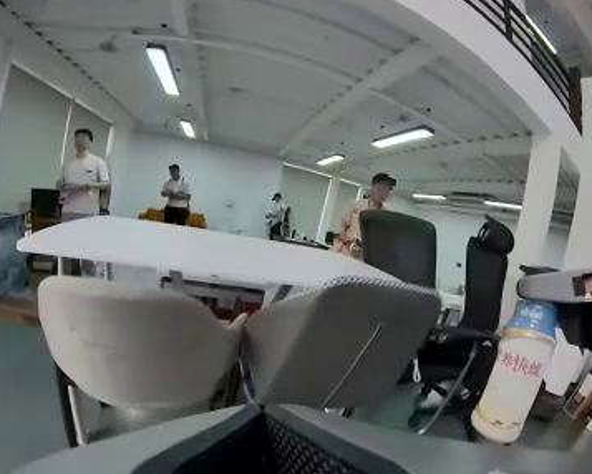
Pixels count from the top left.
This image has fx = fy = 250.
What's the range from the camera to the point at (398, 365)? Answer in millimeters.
547 mm
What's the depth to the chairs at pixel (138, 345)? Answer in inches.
11.2 in
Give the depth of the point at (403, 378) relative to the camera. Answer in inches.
33.1 in
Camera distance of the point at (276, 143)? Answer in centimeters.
533.4 cm
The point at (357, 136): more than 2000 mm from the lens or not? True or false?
True
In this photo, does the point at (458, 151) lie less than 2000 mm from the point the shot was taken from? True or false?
False
